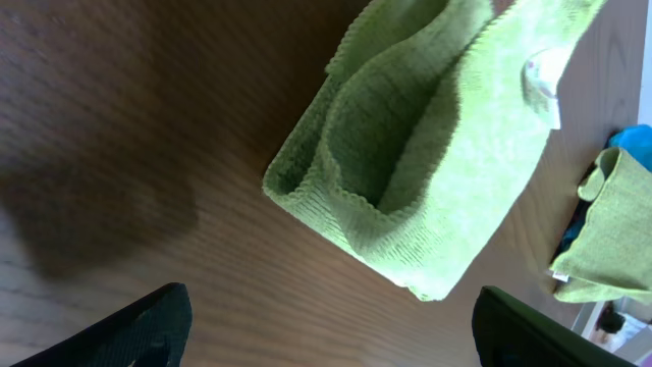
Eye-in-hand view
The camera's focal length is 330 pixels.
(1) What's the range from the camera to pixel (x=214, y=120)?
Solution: It's roughly 11.4 cm from the lens.
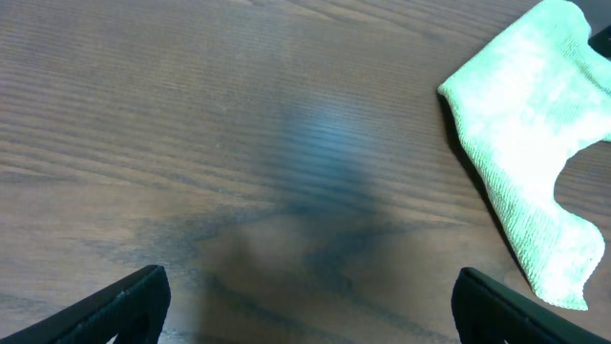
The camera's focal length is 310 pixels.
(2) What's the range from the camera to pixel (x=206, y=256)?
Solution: It's roughly 17.7 cm from the lens.
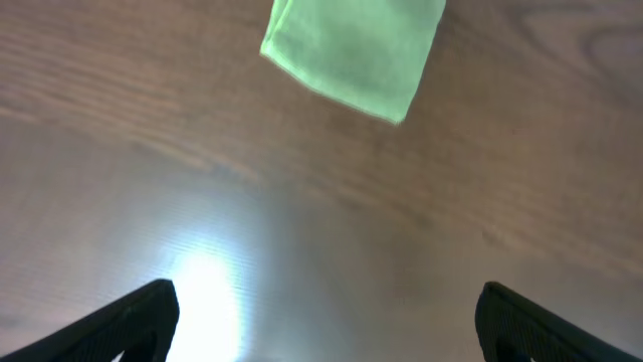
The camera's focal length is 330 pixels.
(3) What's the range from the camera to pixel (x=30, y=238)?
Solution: It's roughly 31.2 cm from the lens.
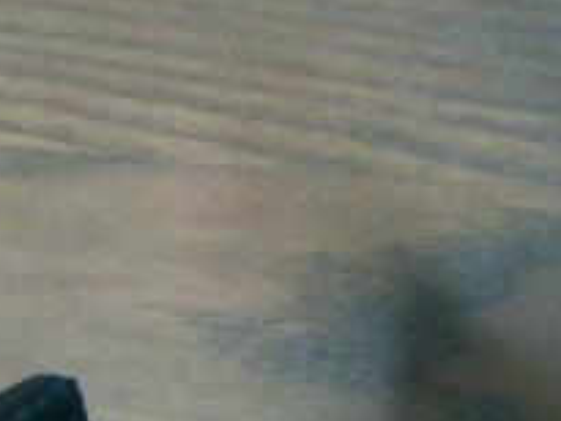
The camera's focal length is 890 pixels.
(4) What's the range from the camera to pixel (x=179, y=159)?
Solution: It's roughly 22.0 cm from the lens.
